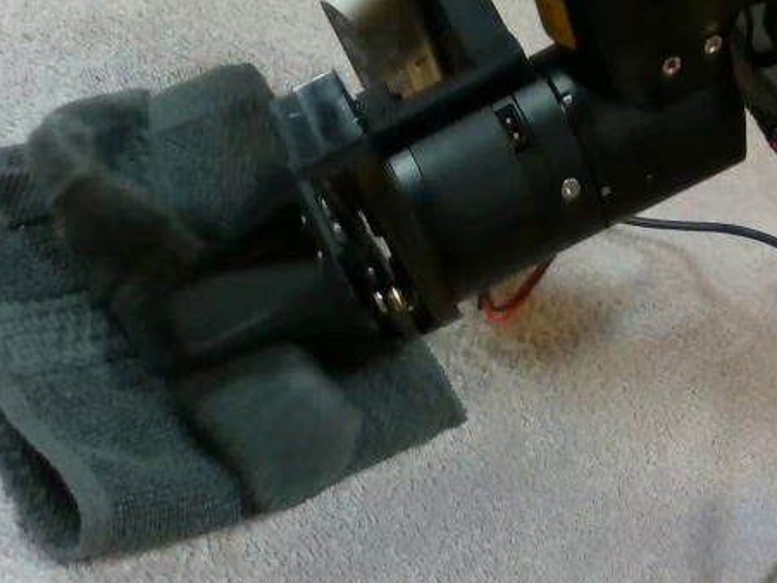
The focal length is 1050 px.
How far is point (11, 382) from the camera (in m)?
0.306
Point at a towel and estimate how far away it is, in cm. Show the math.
Position in the image: (42, 254)
Endpoints: (67, 107), (262, 511)
Span in pixels = sqrt((262 - 67)^2 + (511 - 107)^2) = 449 px
Real span: about 14.9 cm
Distance = focal length * real span / span in pixels = 1050 * 14.9 / 449 = 34.8 cm
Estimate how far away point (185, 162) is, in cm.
36.5
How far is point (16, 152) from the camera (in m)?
0.345
